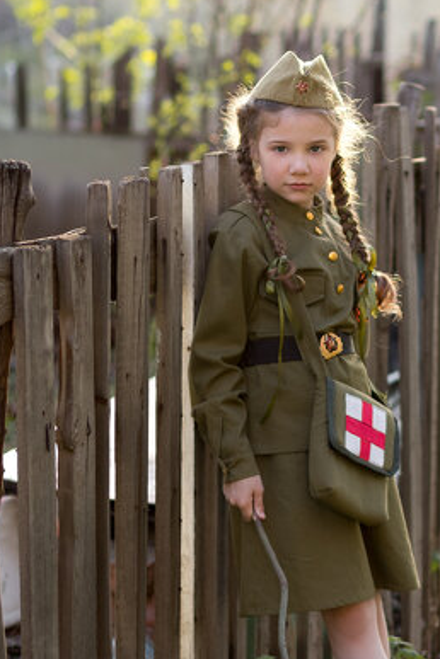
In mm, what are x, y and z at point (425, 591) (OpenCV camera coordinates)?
(655, 839, 4518)

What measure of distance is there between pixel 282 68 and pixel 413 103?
4.79 feet

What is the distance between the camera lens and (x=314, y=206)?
11.4ft

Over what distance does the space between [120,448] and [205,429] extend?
20 cm

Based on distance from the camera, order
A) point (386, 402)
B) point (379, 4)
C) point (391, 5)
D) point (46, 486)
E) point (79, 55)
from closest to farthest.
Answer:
point (46, 486)
point (386, 402)
point (379, 4)
point (79, 55)
point (391, 5)

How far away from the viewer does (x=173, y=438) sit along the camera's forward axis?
3.35 meters

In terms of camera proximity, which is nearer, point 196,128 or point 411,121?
point 411,121

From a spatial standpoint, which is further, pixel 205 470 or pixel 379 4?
pixel 379 4

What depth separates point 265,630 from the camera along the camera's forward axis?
3.66 meters

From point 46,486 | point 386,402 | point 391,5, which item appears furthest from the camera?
point 391,5

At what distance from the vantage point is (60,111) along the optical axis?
8329 mm

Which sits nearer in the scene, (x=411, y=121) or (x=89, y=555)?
(x=89, y=555)

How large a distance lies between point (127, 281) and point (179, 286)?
185mm

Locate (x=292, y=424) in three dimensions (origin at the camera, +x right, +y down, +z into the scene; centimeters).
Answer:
(17, 22, 331)

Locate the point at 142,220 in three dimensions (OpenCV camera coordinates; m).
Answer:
(-0.17, -0.24, 3.15)

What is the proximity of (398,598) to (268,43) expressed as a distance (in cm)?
439

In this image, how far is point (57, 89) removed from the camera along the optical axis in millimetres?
8703

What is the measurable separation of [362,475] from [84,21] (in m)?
5.65

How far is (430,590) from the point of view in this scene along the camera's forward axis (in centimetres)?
458

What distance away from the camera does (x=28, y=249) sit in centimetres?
285

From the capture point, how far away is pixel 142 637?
3.28 metres

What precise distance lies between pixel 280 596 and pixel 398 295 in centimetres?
131

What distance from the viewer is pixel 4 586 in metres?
4.39
